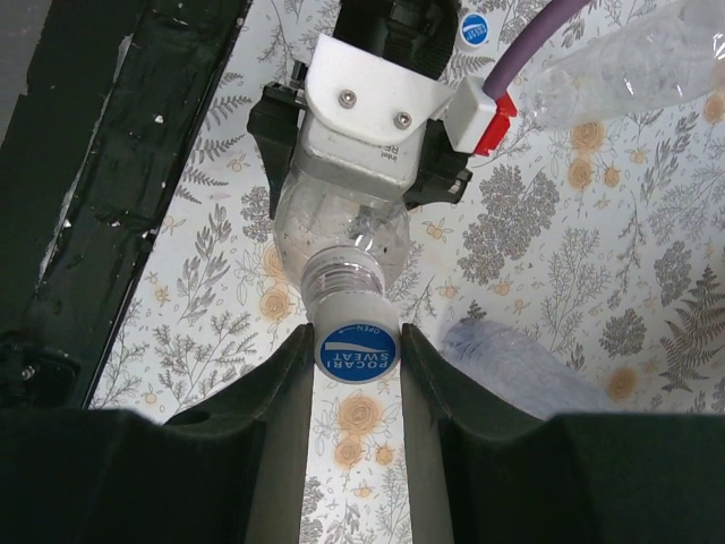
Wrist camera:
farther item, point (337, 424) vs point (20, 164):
point (337, 424)
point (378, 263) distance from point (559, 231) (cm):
34.8
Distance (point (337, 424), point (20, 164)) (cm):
34.9
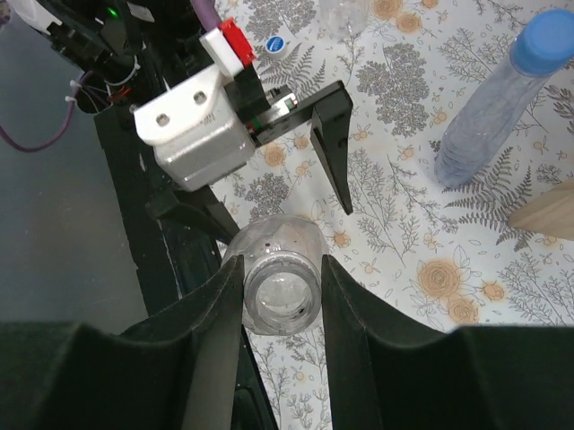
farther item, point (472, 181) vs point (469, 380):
point (472, 181)
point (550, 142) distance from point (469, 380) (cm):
46.3
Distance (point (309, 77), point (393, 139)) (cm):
14.5
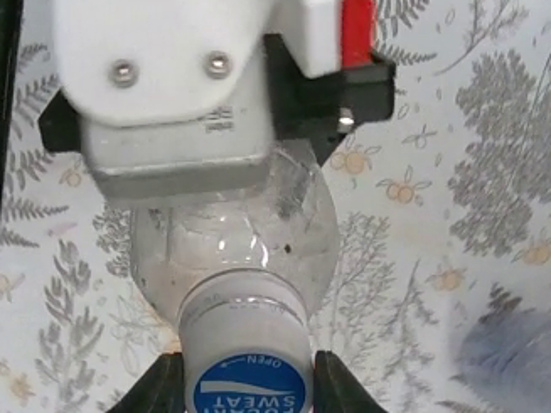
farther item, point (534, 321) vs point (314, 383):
point (534, 321)
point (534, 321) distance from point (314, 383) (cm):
28.4
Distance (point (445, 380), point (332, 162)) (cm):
15.4
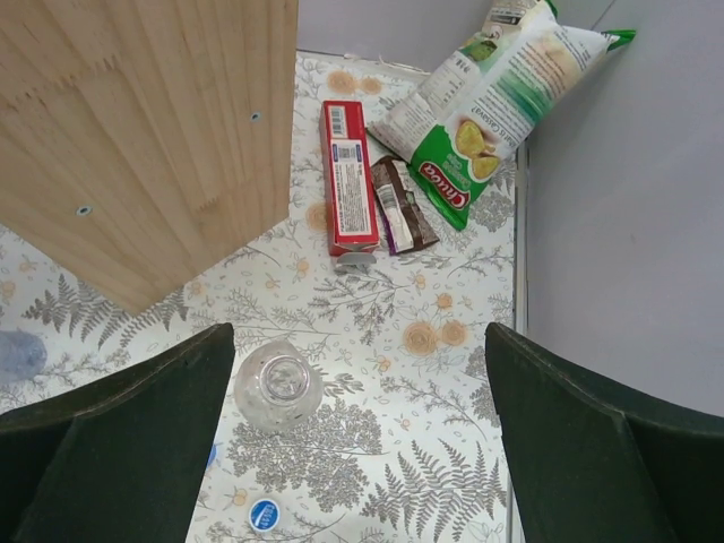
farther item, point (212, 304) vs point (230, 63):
point (212, 304)
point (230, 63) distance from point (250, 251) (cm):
26.5
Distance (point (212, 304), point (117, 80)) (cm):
29.0
